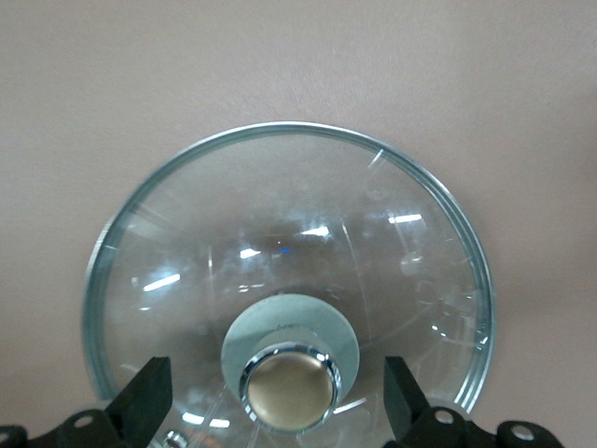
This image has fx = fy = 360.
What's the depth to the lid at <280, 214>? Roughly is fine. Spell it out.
Twenty-one centimetres
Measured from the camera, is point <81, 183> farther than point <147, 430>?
Yes
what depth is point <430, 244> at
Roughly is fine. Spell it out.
Twenty-one centimetres
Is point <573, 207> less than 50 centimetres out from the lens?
Yes
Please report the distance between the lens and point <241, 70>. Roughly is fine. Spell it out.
Nineteen centimetres
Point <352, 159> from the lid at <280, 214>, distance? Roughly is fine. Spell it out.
Five centimetres
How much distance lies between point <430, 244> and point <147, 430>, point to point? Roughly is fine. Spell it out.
Seventeen centimetres
